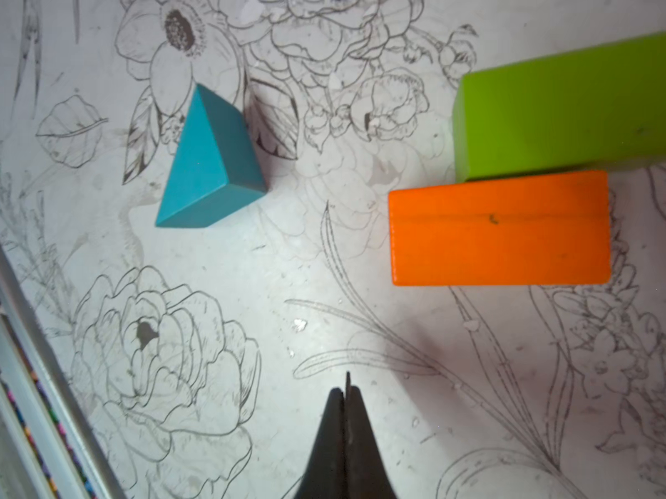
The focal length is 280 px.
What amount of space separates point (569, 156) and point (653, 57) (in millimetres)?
29

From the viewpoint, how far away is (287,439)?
5.52 inches

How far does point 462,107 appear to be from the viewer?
8.4 cm

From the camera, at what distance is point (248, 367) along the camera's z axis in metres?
0.14

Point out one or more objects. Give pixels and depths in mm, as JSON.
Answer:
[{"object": "teal triangle", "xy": [209, 165], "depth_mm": 110}]

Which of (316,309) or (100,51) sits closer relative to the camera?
(316,309)

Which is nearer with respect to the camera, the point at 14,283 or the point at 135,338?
the point at 135,338

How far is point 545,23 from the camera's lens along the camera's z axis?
99 mm

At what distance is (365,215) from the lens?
0.12 metres

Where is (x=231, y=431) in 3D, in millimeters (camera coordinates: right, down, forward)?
(-52, 88, 150)

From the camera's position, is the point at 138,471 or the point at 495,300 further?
the point at 138,471

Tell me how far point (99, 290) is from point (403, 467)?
0.621 feet

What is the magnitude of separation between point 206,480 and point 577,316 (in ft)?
0.63

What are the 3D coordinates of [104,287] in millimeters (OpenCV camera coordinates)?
(-135, 21, 171)

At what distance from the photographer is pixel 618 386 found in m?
0.10

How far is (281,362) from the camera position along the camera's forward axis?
0.14m

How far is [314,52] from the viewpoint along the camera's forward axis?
12.6 centimetres

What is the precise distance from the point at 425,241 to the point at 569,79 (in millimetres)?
57
